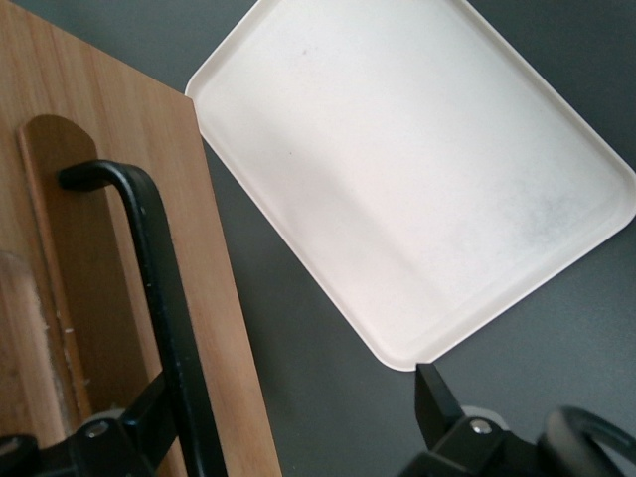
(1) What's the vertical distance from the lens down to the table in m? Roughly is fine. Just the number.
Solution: 0.38
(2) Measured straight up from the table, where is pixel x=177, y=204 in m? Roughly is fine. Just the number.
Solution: 0.20
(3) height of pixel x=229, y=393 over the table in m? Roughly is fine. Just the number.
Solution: 0.20
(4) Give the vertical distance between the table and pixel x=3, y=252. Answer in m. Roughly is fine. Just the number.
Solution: 0.29
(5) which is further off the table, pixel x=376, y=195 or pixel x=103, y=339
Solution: pixel x=103, y=339
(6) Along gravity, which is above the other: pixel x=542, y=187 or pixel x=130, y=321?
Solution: pixel x=130, y=321
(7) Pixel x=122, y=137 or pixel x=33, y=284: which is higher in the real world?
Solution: pixel x=33, y=284
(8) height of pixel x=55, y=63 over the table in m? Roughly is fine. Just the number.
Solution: 0.25
